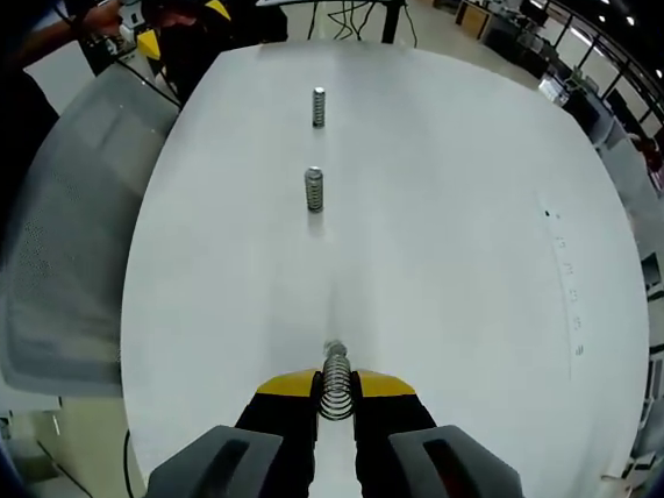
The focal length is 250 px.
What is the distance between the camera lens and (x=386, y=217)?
0.822ft

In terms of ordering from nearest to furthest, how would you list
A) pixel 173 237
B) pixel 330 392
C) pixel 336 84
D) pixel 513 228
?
pixel 330 392, pixel 173 237, pixel 513 228, pixel 336 84

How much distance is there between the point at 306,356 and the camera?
0.649ft

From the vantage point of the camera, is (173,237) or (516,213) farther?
(516,213)

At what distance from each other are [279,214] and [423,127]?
24.3 cm

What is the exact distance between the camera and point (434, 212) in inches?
10.09

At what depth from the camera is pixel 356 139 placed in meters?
0.291

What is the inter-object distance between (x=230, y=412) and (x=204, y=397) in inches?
1.17

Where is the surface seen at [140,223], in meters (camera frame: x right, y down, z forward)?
(-0.239, -0.036, 0.239)

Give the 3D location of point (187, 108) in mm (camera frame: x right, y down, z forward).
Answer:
(-246, -246, 320)

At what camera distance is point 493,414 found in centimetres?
17.5

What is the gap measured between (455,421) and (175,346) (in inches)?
11.31

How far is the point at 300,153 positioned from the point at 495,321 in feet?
0.962

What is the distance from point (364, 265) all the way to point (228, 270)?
131 mm

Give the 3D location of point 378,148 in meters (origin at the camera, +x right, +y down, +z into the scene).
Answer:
(0.058, -0.126, 0.287)

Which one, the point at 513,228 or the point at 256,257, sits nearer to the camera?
the point at 256,257

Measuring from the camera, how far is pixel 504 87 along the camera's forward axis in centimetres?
42.7

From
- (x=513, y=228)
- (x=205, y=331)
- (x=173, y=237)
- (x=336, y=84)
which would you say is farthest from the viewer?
(x=336, y=84)

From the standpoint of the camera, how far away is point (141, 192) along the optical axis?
282 millimetres

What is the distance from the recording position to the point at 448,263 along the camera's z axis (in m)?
0.235

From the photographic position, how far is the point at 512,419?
17.0 cm

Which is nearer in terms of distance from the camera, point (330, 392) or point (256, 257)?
point (330, 392)

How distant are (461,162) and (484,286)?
172 mm
